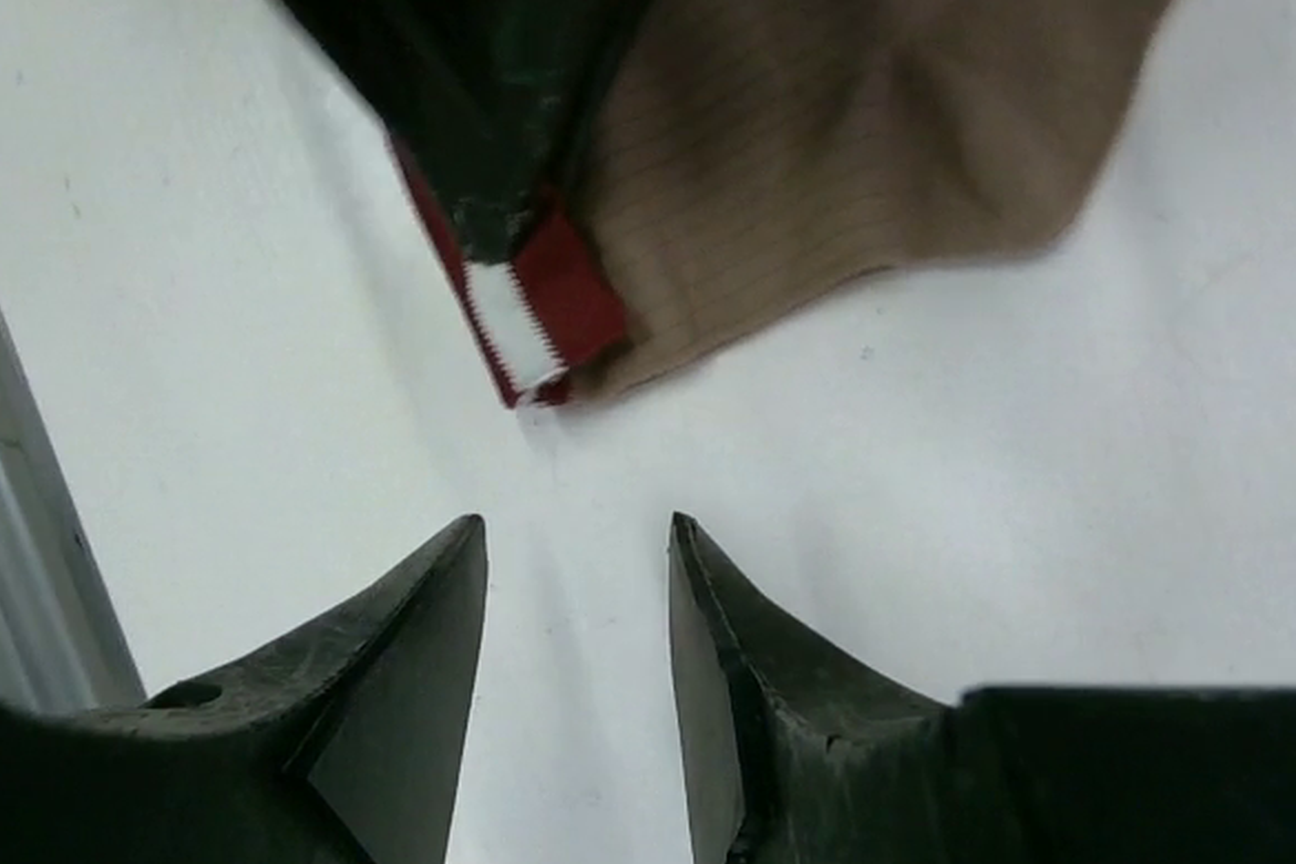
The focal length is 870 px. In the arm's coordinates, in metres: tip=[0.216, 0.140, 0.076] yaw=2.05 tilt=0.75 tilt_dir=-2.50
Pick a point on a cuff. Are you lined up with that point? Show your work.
Cuff: at (543, 315)
Spot straight below the gripper: (630, 468)
Offset right in the picture ~ -0.016 m
Offset up in the picture ~ 0.038 m
Picture right, in the arm's axes = (cos(yaw), sin(yaw)) = (cos(2.05), sin(2.05)) = (-0.461, 0.887)
Picture up, in the arm's axes = (-sin(yaw), cos(yaw)) = (-0.887, -0.461)
Move = offset right * picture right + offset up * picture up = -0.016 * (-0.461, 0.887) + 0.038 * (-0.887, -0.461) = (-0.026, -0.032) m
Target = tip + move = (0.216, 0.140) + (-0.026, -0.032) = (0.190, 0.108) m
Distance to move = sqrt((-0.026)**2 + (-0.032)**2) = 0.041 m
Lined up (within 0.02 m)? 0.041 >= 0.02, so no
